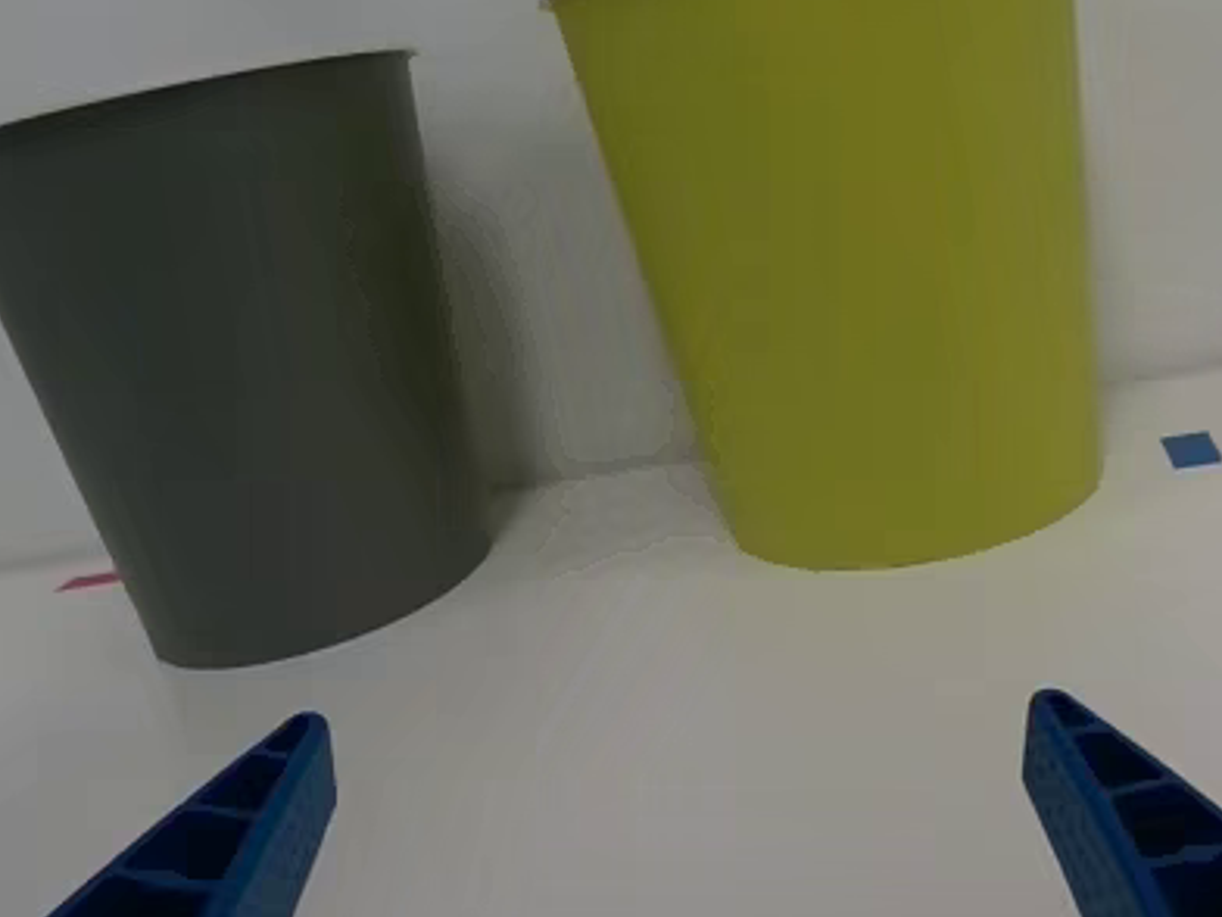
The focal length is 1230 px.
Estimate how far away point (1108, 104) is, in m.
0.573
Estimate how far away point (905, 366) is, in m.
0.436
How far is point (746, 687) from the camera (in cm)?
39.3
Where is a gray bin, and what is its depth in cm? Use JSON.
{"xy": [247, 350], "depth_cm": 47.0}
